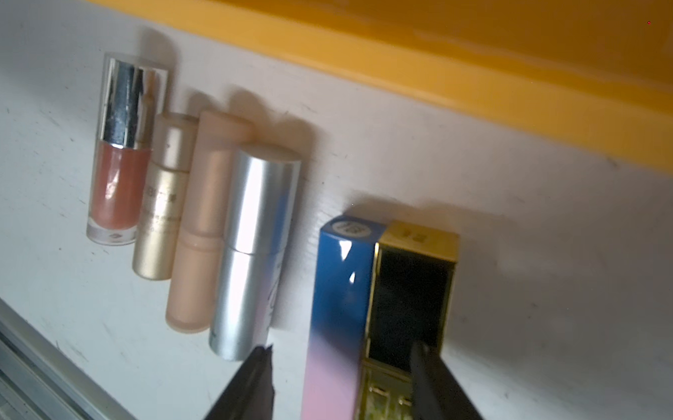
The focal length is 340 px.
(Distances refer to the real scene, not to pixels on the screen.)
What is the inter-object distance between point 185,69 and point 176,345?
12.4 cm

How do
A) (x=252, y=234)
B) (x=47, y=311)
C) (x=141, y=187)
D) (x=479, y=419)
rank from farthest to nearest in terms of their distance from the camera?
(x=47, y=311) > (x=141, y=187) > (x=252, y=234) > (x=479, y=419)

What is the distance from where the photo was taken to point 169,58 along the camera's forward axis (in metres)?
0.137

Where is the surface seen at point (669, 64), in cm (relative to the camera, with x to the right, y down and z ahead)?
(8.3, -3.4, 8.1)

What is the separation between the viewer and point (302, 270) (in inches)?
5.37

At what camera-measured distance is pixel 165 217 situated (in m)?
0.134

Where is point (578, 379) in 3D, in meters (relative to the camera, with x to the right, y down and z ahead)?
(0.074, 0.048, 0.109)

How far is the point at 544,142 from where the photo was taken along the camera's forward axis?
0.317 ft

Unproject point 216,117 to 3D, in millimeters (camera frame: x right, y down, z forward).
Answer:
(-43, -32, 118)

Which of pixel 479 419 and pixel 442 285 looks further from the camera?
pixel 442 285

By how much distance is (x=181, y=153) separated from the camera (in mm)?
126

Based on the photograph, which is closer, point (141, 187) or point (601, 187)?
point (601, 187)

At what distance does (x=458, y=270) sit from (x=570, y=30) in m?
0.073

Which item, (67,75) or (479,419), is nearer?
(479,419)

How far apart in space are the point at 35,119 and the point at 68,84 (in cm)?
3.5

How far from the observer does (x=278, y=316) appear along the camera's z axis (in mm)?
146

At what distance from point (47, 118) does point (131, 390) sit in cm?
14.5

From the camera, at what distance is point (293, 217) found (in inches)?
5.22

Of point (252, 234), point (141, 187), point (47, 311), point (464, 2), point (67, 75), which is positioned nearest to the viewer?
point (464, 2)

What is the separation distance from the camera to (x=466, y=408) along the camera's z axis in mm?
75

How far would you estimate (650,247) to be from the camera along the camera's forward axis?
94 mm

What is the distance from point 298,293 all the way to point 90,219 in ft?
0.311

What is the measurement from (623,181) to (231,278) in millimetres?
124
